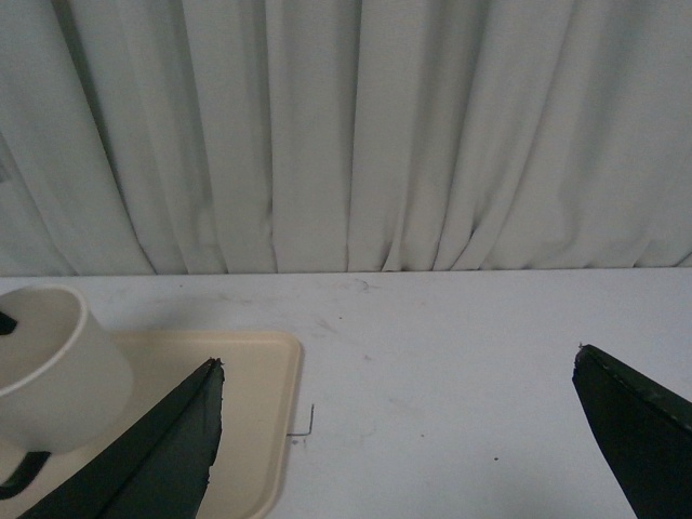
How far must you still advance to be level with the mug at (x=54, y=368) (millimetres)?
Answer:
134 millimetres
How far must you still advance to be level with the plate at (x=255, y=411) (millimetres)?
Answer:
206 millimetres
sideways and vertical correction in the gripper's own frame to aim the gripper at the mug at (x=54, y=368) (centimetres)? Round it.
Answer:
left by 20 centimetres; down by 13 centimetres
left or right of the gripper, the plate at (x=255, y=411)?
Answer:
left
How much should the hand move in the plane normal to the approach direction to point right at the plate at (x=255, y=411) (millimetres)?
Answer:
left by 94 millimetres; down by 254 millimetres
